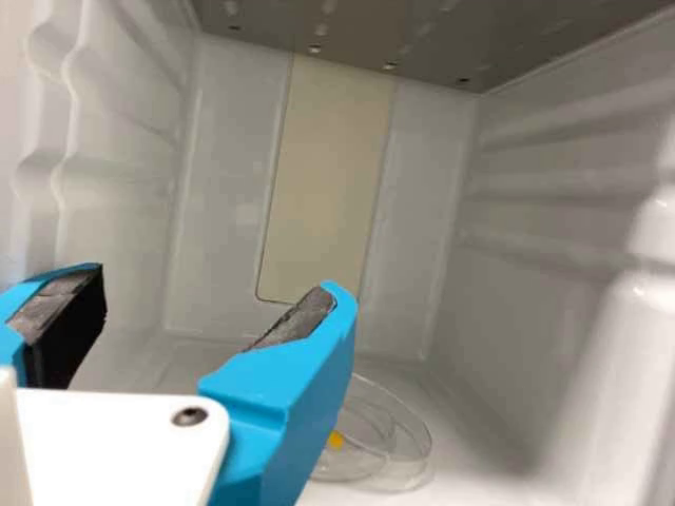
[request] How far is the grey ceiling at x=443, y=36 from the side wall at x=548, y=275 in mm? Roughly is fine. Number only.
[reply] 175
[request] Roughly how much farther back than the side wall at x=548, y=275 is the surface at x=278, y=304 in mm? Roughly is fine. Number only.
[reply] 134
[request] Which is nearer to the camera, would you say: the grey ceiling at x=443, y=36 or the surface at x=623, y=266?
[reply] surface at x=623, y=266
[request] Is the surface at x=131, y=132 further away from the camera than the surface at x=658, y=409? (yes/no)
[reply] Yes.
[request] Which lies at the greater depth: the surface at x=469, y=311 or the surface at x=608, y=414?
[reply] surface at x=469, y=311
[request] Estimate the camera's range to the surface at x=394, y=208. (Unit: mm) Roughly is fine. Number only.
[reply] 436
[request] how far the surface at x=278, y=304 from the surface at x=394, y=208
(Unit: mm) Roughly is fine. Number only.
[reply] 139
